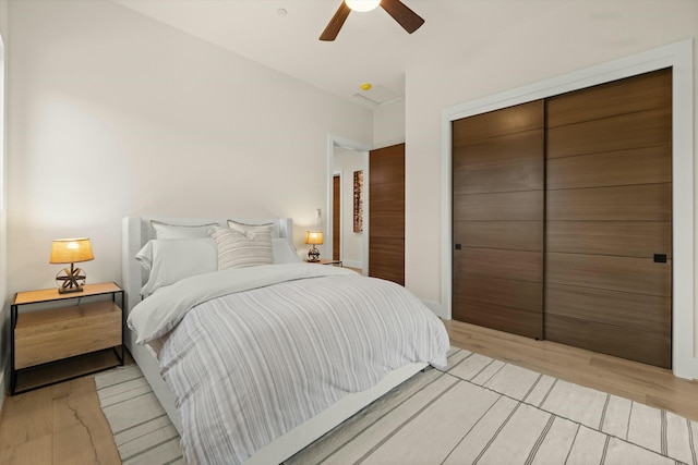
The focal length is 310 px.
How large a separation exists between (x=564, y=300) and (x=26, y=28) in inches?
187

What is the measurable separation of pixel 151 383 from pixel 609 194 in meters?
3.56

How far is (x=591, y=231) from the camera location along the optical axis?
2.53 metres

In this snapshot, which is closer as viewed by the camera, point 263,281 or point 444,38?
point 263,281

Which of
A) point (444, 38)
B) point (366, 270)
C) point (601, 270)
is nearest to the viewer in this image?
point (601, 270)

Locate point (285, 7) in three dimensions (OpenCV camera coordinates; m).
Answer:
(-0.54, -1.91, 2.62)

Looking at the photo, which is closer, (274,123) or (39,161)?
(39,161)

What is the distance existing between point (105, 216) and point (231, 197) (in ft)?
3.78

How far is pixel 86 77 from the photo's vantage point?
2520 millimetres

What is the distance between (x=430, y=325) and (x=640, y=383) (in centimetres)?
144

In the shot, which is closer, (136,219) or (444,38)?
(136,219)

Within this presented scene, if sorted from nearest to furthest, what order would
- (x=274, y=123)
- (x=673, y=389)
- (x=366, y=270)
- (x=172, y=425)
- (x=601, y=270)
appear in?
(x=172, y=425) < (x=673, y=389) < (x=601, y=270) < (x=274, y=123) < (x=366, y=270)

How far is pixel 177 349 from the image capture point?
4.68 ft

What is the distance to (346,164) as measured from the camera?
7.04 meters

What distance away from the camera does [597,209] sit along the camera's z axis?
2.50 meters

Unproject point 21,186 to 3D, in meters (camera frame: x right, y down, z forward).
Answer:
(-2.39, -0.33, 2.25)

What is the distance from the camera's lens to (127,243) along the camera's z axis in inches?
98.9

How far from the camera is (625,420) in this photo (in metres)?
1.66

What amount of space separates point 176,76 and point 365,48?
192 cm

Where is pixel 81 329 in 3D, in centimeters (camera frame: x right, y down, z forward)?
(-181, 66, 209)

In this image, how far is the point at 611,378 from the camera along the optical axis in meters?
2.12

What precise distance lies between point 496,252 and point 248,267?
2.36 m

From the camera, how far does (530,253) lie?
2855 mm
